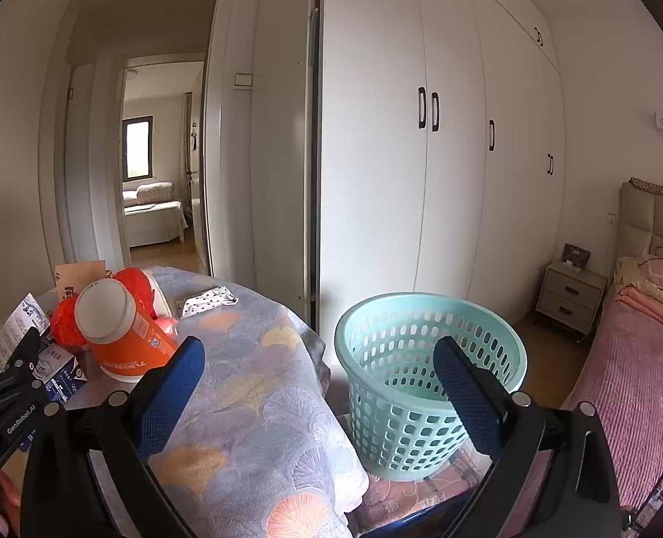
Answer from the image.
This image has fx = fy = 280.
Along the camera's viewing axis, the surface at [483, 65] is 74.9 centimetres out.
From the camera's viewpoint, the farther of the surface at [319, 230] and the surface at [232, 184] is the surface at [232, 184].
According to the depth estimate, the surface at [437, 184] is 78.8 centimetres from the camera.
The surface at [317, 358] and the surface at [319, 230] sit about 34.0 centimetres from each other.
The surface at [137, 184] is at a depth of 393.8 centimetres.
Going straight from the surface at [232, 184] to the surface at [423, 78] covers 80.6 centimetres.
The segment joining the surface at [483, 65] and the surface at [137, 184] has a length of 522.6 centimetres.
